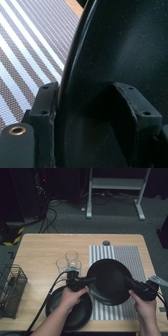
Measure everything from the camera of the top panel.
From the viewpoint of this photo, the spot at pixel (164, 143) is 6.7 centimetres away.
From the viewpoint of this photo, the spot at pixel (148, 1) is 10.4 centimetres away.
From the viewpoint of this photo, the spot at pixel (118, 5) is 9.3 centimetres away.
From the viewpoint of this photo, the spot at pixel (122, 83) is 11.1 centimetres away.
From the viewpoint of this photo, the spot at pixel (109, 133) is 10.4 centimetres away.
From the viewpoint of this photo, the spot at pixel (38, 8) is 32.0 centimetres away.
